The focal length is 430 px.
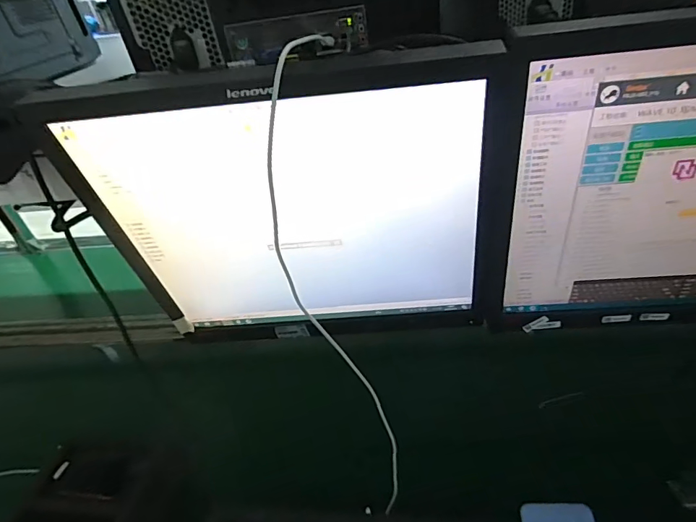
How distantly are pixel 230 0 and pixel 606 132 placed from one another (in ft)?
1.31

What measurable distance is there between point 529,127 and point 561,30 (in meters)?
0.07

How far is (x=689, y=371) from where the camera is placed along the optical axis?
0.59m

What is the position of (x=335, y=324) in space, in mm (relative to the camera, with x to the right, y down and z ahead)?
(-13, 77, 518)

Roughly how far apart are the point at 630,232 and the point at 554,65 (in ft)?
0.60

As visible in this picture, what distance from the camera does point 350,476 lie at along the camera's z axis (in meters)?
0.54

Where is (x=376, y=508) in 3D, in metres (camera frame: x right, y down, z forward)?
(0.036, 0.302, 0.520)

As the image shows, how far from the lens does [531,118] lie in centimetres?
32.9

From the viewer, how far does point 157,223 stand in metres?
0.43

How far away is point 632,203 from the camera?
35.8 centimetres

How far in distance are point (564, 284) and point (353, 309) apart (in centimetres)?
23.8

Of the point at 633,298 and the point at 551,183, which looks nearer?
the point at 551,183

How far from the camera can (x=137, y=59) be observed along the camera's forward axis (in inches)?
18.72

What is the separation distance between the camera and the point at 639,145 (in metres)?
0.33

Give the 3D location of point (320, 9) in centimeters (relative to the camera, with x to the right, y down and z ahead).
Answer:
(-3.0, -28.4, 48.7)

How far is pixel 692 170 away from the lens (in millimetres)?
339

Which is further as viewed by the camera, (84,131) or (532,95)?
(84,131)

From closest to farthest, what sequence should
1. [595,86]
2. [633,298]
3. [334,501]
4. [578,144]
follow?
[595,86] < [578,144] < [633,298] < [334,501]

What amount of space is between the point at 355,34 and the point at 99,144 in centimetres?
30.2

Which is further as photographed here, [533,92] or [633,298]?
[633,298]

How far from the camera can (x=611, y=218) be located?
375mm

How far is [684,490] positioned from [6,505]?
147.6 cm

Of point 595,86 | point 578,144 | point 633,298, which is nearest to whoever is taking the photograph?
point 595,86
